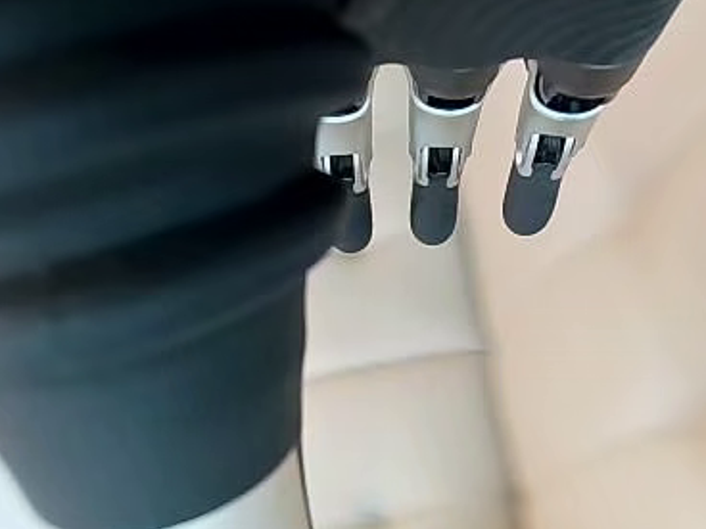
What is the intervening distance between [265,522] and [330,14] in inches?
2.26

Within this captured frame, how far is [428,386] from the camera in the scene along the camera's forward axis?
30.68 inches

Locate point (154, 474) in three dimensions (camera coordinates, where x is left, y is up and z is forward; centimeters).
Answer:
(2.1, -2.3, 6.3)

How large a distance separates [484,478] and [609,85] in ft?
2.301

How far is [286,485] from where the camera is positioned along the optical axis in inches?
2.88

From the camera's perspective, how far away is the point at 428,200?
0.622 feet

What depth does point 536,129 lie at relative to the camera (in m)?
0.142

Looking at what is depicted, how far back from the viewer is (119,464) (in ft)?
0.202

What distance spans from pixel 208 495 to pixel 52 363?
0.90 inches

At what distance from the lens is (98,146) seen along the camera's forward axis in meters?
0.047

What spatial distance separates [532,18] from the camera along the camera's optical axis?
7.5 centimetres

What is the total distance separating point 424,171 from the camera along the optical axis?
0.178 metres

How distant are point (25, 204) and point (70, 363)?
0.016 metres

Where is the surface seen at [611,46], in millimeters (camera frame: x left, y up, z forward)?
(-39, 33, 86)

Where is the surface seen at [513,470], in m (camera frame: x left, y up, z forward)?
(-0.192, -0.248, 0.677)

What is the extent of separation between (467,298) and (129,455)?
728mm

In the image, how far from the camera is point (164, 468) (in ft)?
0.206
